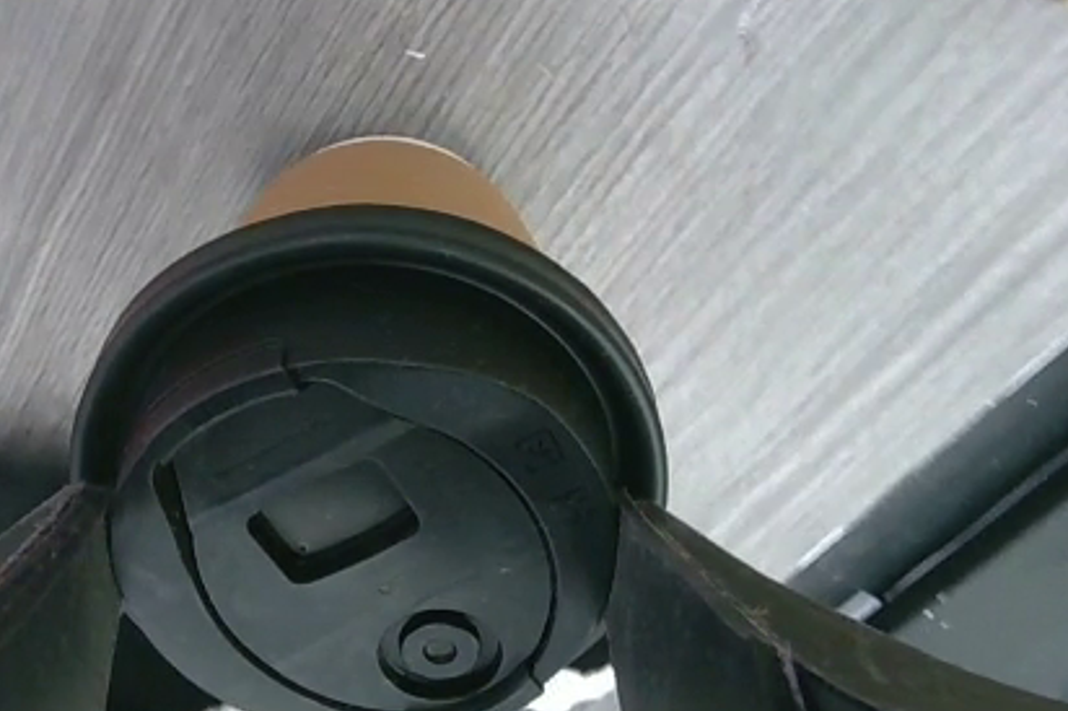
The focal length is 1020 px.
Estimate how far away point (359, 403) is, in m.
0.127
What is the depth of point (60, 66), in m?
0.225
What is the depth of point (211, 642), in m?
0.147
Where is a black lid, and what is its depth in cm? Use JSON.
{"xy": [364, 426], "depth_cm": 12.8}
